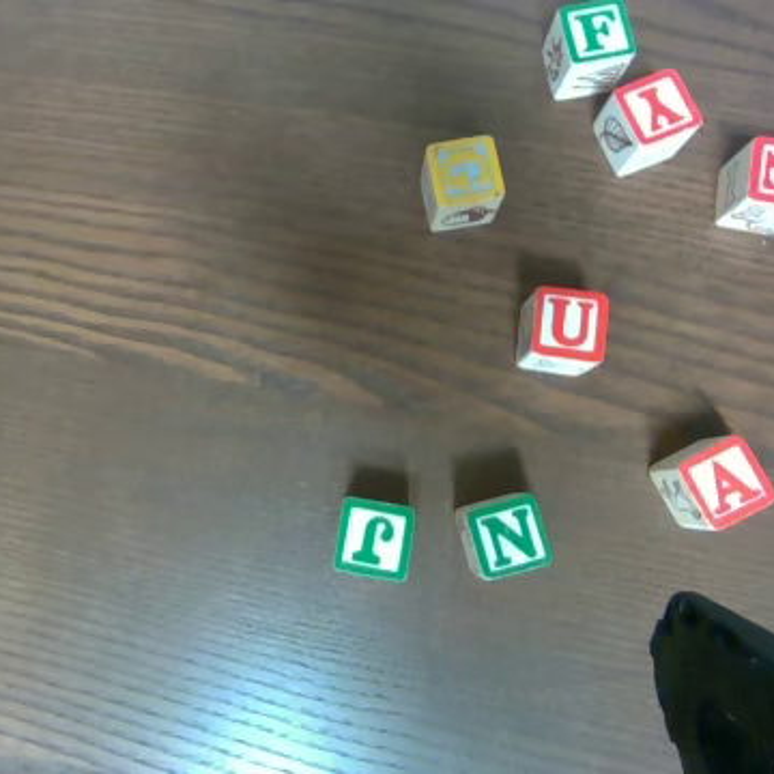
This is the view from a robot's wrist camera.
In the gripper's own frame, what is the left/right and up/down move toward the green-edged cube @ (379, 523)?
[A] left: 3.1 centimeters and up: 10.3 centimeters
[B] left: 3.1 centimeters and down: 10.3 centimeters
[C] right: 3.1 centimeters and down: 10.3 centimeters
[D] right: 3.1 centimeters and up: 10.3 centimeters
[C] right: 3.1 centimeters and down: 10.3 centimeters
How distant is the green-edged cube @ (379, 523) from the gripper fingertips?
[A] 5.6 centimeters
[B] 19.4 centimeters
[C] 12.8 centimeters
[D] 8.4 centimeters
[B] 19.4 centimeters
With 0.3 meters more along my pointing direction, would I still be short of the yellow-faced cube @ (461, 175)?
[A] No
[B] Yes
[A] No
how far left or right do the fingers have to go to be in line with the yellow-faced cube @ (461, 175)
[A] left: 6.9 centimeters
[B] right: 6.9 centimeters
[B] right: 6.9 centimeters
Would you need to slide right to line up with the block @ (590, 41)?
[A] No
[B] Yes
[B] Yes
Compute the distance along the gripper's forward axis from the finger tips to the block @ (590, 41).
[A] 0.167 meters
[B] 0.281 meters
[B] 0.281 meters
